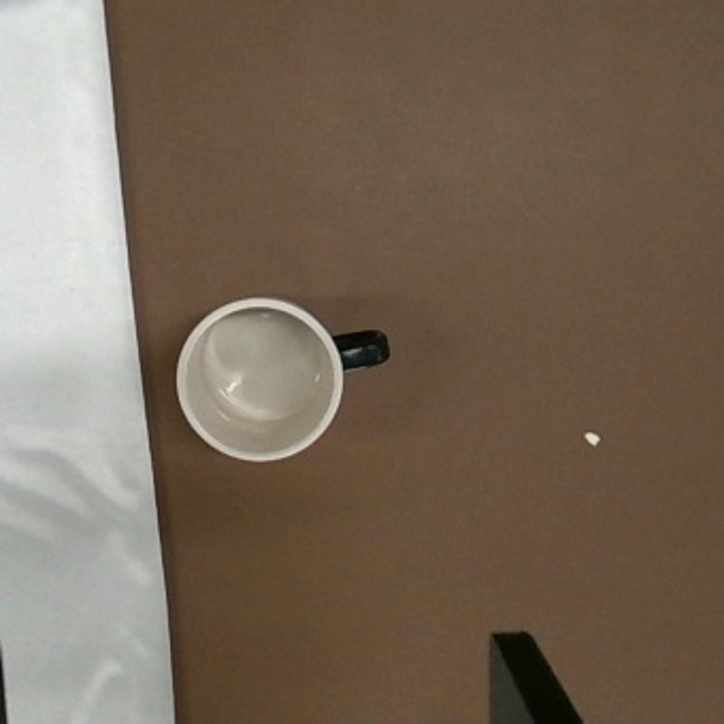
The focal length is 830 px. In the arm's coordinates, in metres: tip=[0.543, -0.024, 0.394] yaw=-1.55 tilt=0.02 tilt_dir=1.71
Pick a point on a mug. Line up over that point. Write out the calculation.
Mug: pixel (262, 367)
Where the gripper would land: (294, 367)
Gap right in the image ≈ -0.022 m
Gap up in the image ≈ 0.000 m
Image right, in the arm's axes = (cos(yaw), sin(yaw)) = (cos(-1.55), sin(-1.55)) = (0.021, -1.000)
Image up, in the arm's axes = (-sin(yaw), cos(yaw)) = (1.000, 0.021)
Move = gap right × image right + gap up × image up = -0.022 × (0.021, -1.000) + 0.000 × (1.000, 0.021) = (0.000, 0.022) m
New position = tip + move = (0.543, -0.024) + (0.000, 0.022) = (0.543, -0.002) m
Distance to move = √(0.000² + 0.022²) = 0.022 m
Lined up before the move (within 0.02 m)? 0.022 ≥ 0.02, so no
